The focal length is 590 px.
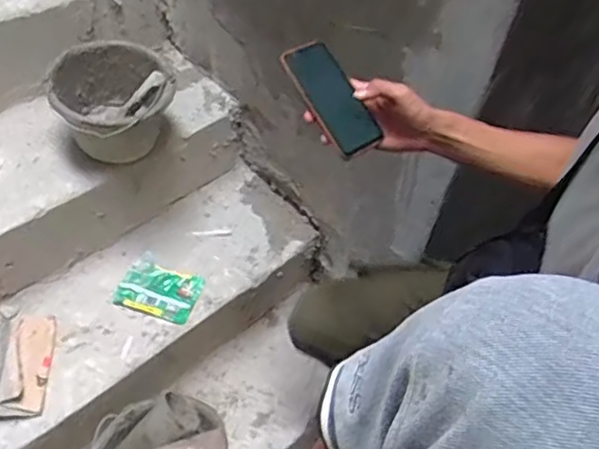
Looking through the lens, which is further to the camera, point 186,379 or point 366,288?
point 186,379

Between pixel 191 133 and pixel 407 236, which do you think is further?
pixel 191 133

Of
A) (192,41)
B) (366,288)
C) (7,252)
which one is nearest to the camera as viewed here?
(366,288)

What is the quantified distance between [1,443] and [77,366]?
0.176 m

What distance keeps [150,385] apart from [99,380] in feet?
0.729

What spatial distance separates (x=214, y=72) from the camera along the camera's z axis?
4.469 ft

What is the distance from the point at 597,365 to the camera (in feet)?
0.660

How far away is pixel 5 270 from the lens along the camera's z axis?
3.771ft

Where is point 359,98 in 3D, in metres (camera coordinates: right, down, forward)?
(0.077, -0.161, 0.756)

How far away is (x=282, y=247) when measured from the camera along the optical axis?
1359 mm

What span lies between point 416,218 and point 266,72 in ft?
1.404

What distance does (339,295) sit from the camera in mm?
1004

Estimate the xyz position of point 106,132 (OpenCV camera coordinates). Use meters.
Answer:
(-0.358, -0.170, 1.103)

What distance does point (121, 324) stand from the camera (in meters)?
1.197

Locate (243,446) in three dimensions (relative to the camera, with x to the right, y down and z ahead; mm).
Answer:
(-119, 473, 1266)

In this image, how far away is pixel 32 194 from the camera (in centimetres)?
114.4

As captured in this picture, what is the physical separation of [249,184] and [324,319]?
0.567m

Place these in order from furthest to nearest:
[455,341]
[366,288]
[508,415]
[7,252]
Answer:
[7,252] > [366,288] > [455,341] > [508,415]

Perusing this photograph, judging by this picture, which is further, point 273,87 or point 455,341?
point 273,87

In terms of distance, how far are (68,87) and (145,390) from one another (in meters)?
0.669

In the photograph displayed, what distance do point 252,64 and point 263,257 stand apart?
0.423 meters

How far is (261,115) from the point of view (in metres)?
1.367

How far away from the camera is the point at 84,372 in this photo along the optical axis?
3.688ft
